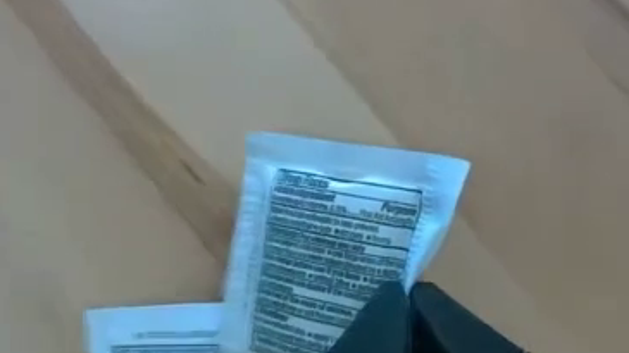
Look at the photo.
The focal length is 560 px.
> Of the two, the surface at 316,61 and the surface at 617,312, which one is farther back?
the surface at 316,61
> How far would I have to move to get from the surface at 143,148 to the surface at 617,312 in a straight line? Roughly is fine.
5 inches
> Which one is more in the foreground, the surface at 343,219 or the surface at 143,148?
the surface at 343,219
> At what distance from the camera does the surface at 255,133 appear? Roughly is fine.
6 inches
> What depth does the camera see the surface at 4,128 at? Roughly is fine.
7 inches
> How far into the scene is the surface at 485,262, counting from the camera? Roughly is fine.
5 inches
